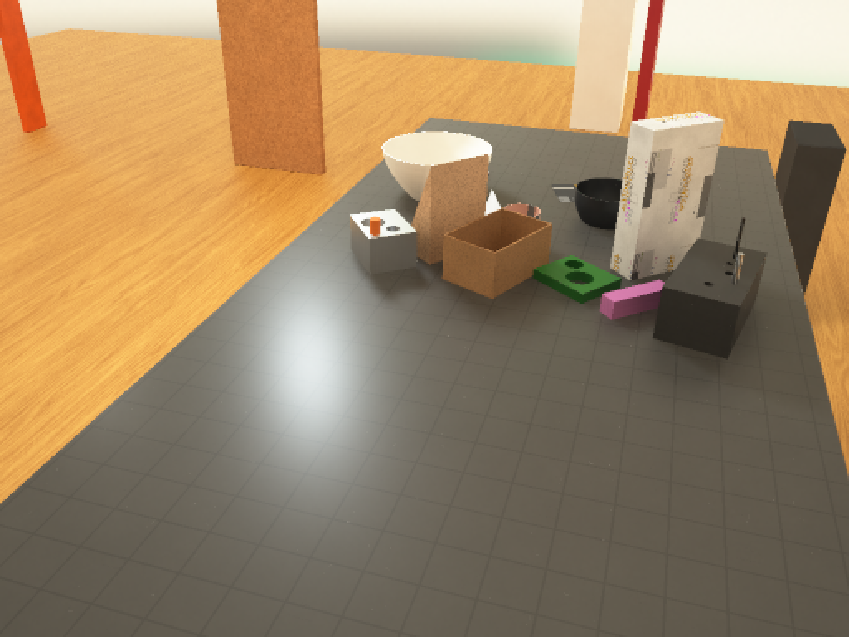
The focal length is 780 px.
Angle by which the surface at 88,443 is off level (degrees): 0
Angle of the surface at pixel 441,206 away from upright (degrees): 0
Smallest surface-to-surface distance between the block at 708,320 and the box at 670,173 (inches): 1.7
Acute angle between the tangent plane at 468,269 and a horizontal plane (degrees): 90
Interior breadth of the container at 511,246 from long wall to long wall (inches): 3.2
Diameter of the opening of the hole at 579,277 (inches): 1.5
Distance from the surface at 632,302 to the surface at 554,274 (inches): 4.6
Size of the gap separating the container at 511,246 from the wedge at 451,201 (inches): 0.7
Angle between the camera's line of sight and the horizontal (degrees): 30
